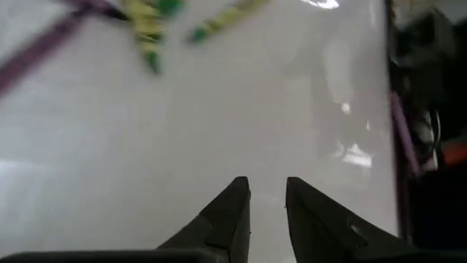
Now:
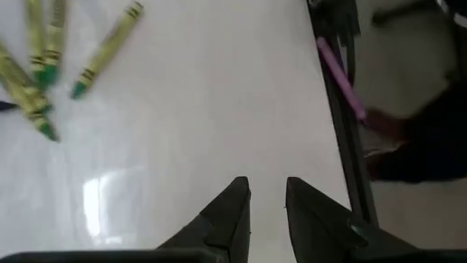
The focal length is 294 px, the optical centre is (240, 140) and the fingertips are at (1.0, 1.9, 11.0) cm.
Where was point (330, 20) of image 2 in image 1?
[412, 82]
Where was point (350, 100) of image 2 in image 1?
[409, 155]
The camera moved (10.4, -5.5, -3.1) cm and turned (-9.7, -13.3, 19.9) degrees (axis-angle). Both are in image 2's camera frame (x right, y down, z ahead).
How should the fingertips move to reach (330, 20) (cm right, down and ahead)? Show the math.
Match in image 1: (412, 82)
Lens distortion: small
With the camera's turn undone = (412, 82) rotated by (9.7, 13.3, -19.9) degrees = (487, -73)
Shift in x = 487 - 330 = 157 px
Pixels from centre = 487 - 240 = 247 px
Depth = (focal length × move right - pixels from centre × move ahead) / shift = (294 × 10.4 - 247 × (-3.1)) / 157 = (3057.6 - (-765.7)) / 157 = 3823.3 / 157 = 24.4 cm
Right of the camera = (x - centre x) × depth / focal length = (330 - 240) × 24.4 / 294 = 7.5 cm
Down from the camera = (y - centre y) × depth / focal length = (20 - 140) × 24.4 / 294 = -10.0 cm
From the fingertips = (right, down, depth) - fingertips = (7.5, -10.0, 24.4) - (1.0, 1.9, 11.0) = (6.5, -11.9, 13.4) cm
Between the fingers? no
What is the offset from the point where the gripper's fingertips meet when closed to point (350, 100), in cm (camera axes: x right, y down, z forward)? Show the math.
Match in image 1: (409, 155)
Lens distortion: small
With the camera's turn undone = (409, 155) rotated by (9.7, 13.3, -19.9) degrees = (505, 19)
Shift in x = 505 - 350 = 155 px
Pixels from centre = 505 - 240 = 265 px
Depth = (focal length × move right - pixels from centre × move ahead) / shift = (294 × 10.4 - 265 × (-3.1)) / 155 = (3057.6 - (-821.5)) / 155 = 3879.1 / 155 = 25.0 cm
Right of the camera = (x - centre x) × depth / focal length = (350 - 240) × 25.0 / 294 = 9.4 cm
Down from the camera = (y - centre y) × depth / focal length = (100 - 140) × 25.0 / 294 = -3.4 cm
From the fingertips = (right, down, depth) - fingertips = (9.4, -3.4, 25.0) - (1.0, 1.9, 11.0) = (8.4, -5.3, 14.0) cm
Between the fingers? no
